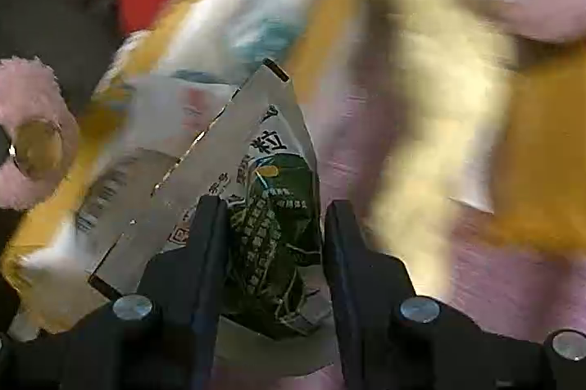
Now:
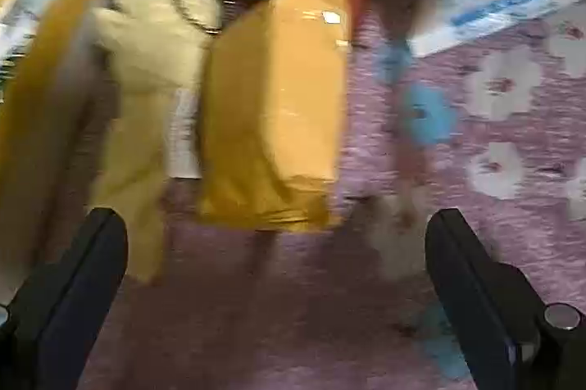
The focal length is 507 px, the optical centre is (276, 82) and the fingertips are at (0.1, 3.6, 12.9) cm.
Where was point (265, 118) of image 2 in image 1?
out of view
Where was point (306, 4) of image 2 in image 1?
out of view
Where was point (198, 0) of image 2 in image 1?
[498, 38]
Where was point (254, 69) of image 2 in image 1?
[582, 112]
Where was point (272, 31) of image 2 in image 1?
out of view
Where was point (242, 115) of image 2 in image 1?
[568, 152]
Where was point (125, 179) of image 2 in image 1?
[428, 197]
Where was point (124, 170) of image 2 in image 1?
[426, 188]
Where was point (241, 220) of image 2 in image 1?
[546, 244]
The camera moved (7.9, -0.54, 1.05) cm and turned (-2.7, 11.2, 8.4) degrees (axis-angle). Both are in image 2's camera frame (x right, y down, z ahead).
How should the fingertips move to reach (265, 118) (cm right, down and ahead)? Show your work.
In image 1: out of view, so can't triangulate
Estimated depth ≈ 14.1 cm
Right of the camera = (x − centre x) × depth ÷ focal length = (265 − 276) × 14.1 ÷ 507 = -0.3 cm
Down from the camera = (y − centre y) × depth ÷ focal length = (118 − 82) × 14.1 ÷ 507 = 1.0 cm
From the fingertips = (right, down, depth) − fingertips = (-0.3, 1.0, 14.1) − (0.1, 3.6, 12.9) = (-0.4, -2.6, 1.2) cm
Would the fingertips close on that exact spot? no
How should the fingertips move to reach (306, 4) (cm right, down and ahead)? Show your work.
In image 1: out of view, so can't triangulate
Estimated depth ≈ 15.5 cm
Right of the camera = (x − centre x) × depth ÷ focal length = (306 − 276) × 15.5 ÷ 507 = 0.9 cm
Down from the camera = (y − centre y) × depth ÷ focal length = (4 − 82) × 15.5 ÷ 507 = -2.4 cm
From the fingertips = (right, down, depth) − fingertips = (0.9, -2.4, 15.5) − (0.1, 3.6, 12.9) = (0.8, -6.0, 2.6) cm
Would the fingertips close on that exact spot? no
